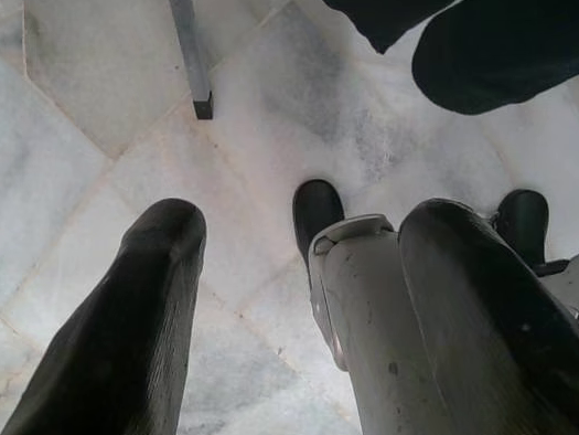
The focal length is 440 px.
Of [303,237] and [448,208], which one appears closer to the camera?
[448,208]

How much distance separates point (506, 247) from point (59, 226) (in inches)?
25.13

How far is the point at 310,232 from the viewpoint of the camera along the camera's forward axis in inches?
23.04

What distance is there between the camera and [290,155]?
2.000ft

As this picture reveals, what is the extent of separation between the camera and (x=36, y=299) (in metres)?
0.622

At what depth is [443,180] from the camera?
622 millimetres

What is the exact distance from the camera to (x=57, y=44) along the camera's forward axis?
581mm

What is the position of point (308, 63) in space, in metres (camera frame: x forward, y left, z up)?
(0.596, -0.026, 0.205)

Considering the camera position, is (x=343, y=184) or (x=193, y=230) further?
(x=343, y=184)

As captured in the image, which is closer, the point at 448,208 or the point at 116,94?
the point at 448,208

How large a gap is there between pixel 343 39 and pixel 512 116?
0.250 meters

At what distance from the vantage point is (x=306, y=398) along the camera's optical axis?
0.647 meters

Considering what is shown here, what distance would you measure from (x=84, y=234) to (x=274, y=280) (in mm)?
271

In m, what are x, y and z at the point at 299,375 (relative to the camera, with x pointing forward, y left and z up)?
(0.642, -0.015, -0.225)

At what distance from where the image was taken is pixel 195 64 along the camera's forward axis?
51.8cm

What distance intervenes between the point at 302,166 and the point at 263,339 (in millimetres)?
248

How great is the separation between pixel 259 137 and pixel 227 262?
0.580ft

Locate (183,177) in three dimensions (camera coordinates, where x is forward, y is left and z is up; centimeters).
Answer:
(60.6, 14.3, 5.4)

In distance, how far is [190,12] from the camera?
47.0cm

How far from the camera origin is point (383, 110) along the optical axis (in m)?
0.606

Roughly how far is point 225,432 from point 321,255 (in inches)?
17.42
